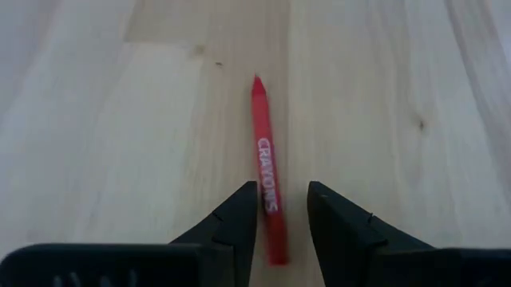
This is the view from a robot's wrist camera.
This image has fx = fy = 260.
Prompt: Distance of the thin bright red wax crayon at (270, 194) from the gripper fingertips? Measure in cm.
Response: 0.5 cm.

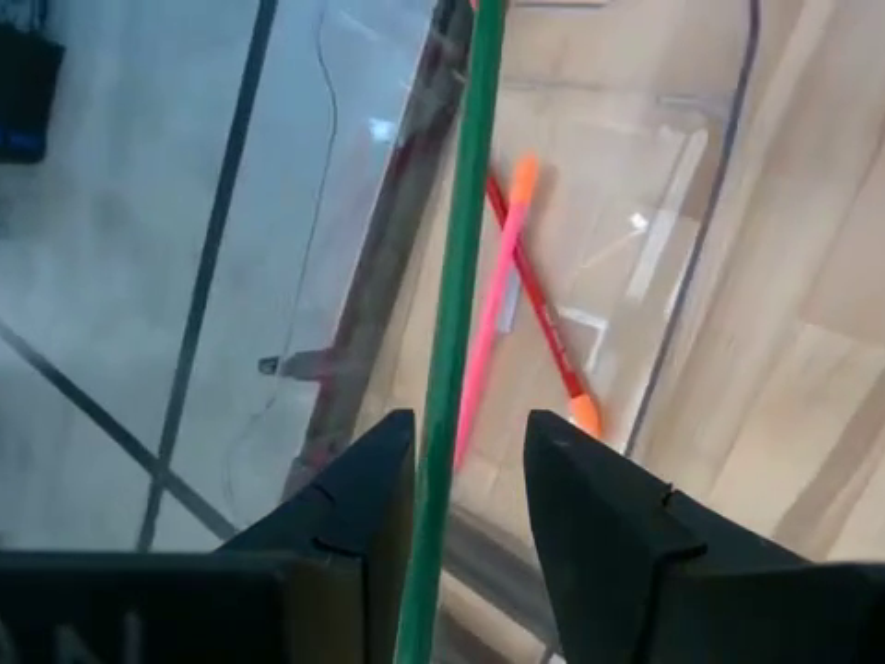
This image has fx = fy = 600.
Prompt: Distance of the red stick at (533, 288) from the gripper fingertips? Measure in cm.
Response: 20.4 cm.

